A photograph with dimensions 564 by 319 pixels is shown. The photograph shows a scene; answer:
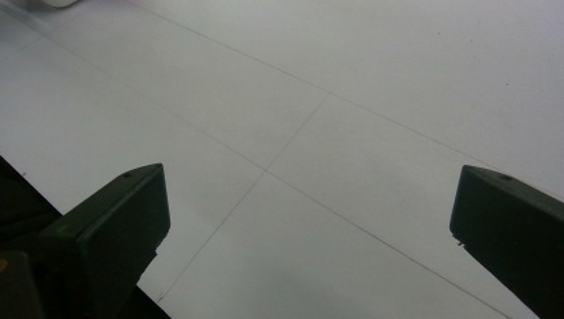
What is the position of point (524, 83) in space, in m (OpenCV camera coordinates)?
(0.208, -0.065, 0.245)

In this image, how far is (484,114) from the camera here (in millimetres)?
230

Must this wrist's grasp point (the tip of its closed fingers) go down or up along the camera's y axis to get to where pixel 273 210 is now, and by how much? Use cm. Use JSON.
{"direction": "down", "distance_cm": 2.9}

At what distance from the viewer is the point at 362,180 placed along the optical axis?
20.7cm

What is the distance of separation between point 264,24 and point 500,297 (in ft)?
0.982

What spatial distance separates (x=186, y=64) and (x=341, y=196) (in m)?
0.193

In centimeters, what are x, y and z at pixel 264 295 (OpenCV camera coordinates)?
(-1.0, 8.1, 17.2)

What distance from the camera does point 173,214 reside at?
201 mm

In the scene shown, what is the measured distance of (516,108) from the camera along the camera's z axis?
0.760 feet

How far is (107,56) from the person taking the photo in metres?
0.291

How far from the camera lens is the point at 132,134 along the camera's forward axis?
0.783 ft

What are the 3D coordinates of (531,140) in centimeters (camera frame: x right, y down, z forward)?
(18.8, -1.4, 21.5)

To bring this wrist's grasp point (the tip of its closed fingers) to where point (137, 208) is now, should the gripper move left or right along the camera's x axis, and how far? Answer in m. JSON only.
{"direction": "left", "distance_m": 0.047}

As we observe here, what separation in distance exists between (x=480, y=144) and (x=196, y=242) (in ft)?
0.716

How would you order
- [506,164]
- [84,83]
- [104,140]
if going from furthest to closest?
[84,83], [104,140], [506,164]

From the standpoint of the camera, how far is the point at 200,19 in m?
0.316

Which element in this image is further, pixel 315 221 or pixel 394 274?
pixel 315 221

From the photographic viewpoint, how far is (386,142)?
222 mm

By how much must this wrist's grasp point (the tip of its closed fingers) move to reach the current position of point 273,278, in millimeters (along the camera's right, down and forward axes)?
(-14, 66, 64)

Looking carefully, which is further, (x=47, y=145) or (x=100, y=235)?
(x=47, y=145)

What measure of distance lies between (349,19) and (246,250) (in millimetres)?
254

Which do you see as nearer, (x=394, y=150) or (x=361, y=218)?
(x=361, y=218)

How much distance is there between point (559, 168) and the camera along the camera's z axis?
0.203 m

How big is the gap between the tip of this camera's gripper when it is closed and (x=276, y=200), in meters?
0.094

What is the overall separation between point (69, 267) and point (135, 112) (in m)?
0.220

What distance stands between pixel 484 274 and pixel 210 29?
12.36 inches

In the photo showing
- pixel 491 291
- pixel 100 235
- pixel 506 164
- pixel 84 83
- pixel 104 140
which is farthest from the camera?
pixel 84 83
